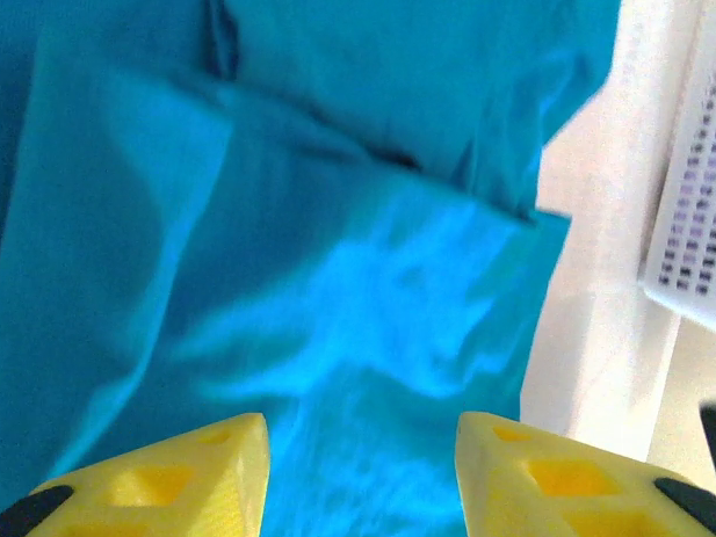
The spot at (80,239) sits 96 millimeters from the camera.
The spot at (347,372) sits 159 millimeters from the camera.
The vector from the spot at (642,89) to the spot at (261,383) has a length of 320 millimeters.
Measured in 3D, the distance from the spot at (347,372) to the spot at (80,239) is 94 millimeters.
The camera sees the spot at (642,89) at a depth of 306 millimeters.
Judging by eye, the spot at (201,282) is 114 millimeters from the camera.
